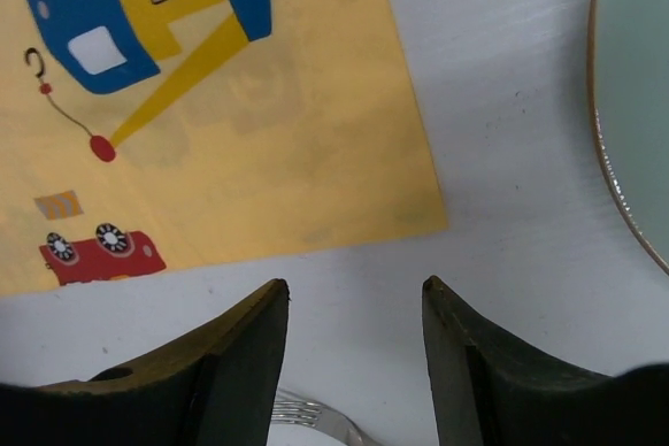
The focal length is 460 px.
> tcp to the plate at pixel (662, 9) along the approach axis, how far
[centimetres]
4.3 centimetres
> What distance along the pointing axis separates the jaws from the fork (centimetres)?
0.9 centimetres
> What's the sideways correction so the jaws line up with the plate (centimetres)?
right: 8.6 centimetres
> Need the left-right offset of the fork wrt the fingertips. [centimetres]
left: 4.1 centimetres
